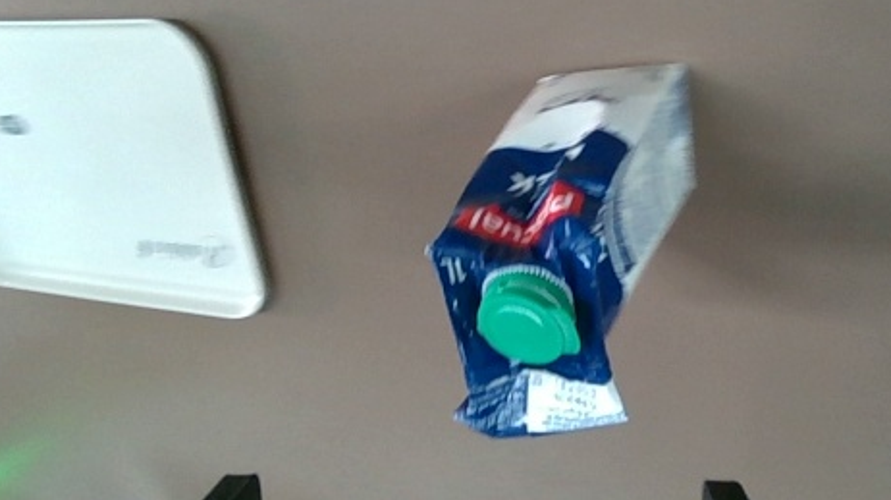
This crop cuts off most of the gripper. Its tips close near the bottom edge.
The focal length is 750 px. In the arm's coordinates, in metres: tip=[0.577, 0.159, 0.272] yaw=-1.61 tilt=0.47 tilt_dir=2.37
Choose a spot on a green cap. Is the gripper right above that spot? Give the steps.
Green cap: pixel (527, 321)
Going straight down, the gripper lands at: (574, 328)
Gap right in the image ≈ -0.013 m
Gap up in the image ≈ 0.002 m
Image right, in the arm's axes = (cos(yaw), sin(yaw)) = (cos(-1.61), sin(-1.61)) = (-0.039, -0.999)
Image up, in the arm's axes = (-sin(yaw), cos(yaw)) = (0.999, -0.039)
Move = gap right × image right + gap up × image up = -0.013 × (-0.039, -0.999) + 0.002 × (0.999, -0.039) = (0.003, 0.013) m
New position = tip + move = (0.577, 0.159) + (0.003, 0.013) = (0.580, 0.172) m
Distance to move = √(0.003² + 0.013²) = 0.013 m
Lined up (within 0.02 m)? 0.013 < 0.02, so yes
